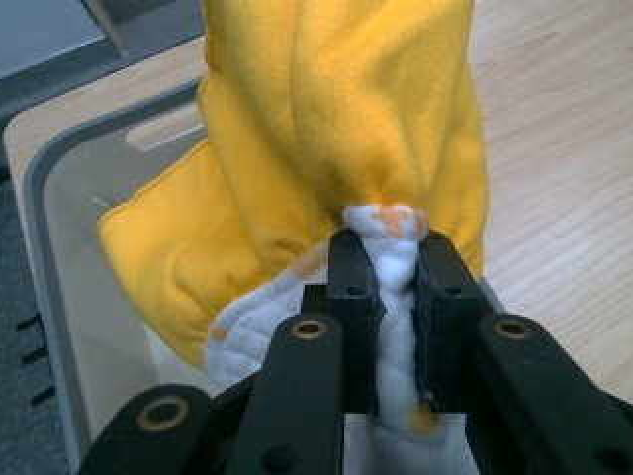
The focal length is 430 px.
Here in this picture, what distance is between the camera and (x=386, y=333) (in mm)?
86

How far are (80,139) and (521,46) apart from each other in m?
0.36

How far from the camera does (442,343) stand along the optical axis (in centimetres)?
7.7

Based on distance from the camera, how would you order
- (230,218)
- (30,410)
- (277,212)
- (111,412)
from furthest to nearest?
1. (30,410)
2. (111,412)
3. (230,218)
4. (277,212)

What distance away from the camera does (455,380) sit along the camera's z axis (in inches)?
3.11

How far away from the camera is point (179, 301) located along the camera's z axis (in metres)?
0.15

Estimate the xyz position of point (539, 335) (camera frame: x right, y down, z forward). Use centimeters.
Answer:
(3.6, 1.6, 6.7)

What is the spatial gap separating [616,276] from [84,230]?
353 millimetres

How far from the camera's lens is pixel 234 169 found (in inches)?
5.36

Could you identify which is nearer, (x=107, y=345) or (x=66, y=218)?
(x=107, y=345)

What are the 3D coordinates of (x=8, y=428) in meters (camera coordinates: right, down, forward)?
(-0.619, 0.385, 0.899)

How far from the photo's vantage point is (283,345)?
6.8cm

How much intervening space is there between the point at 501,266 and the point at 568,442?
0.857ft

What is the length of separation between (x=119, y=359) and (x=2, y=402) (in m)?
0.90

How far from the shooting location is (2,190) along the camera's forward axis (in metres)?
1.17

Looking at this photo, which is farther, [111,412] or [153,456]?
[111,412]

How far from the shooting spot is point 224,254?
0.15 meters
